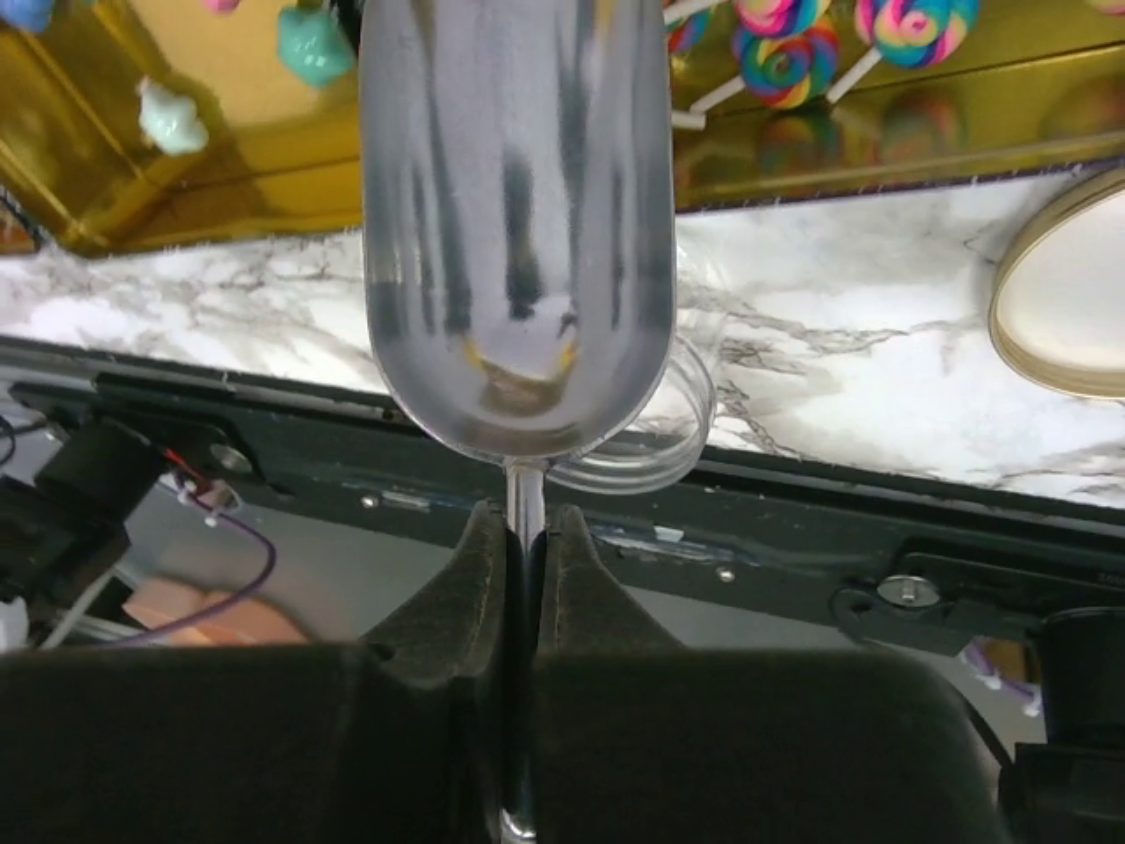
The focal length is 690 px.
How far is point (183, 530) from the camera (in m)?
0.650
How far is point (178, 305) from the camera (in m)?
0.364
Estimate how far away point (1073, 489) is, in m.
0.277
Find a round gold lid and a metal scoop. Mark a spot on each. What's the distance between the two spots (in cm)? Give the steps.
Round gold lid: at (1057, 317), depth ≈ 21.9 cm
Metal scoop: at (521, 250), depth ≈ 9.5 cm
Gap in the image plane ≈ 16.4 cm
Depth gap = 21.9 − 9.5 = 12.4 cm
Total distance = √(gap in the image plane² + depth gap²) = √(16.4² + 12.4²) = 20.6 cm
